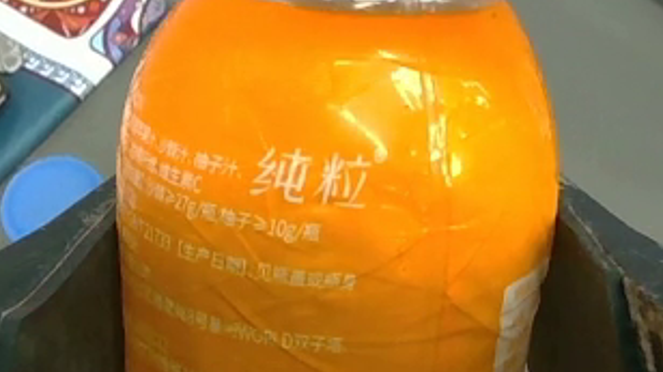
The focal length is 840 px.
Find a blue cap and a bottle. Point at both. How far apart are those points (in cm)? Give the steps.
Blue cap: at (48, 188), depth ≈ 25.4 cm
Bottle: at (339, 147), depth ≈ 9.3 cm
Offset in the image plane ≈ 9.1 cm
Depth offset = 25.4 - 9.3 = 16.1 cm
Total distance = √(offset in the image plane² + depth offset²) = √(9.1² + 16.1²) = 18.5 cm
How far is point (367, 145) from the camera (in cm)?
9.3
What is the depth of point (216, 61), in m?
0.099
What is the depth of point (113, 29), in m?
0.533
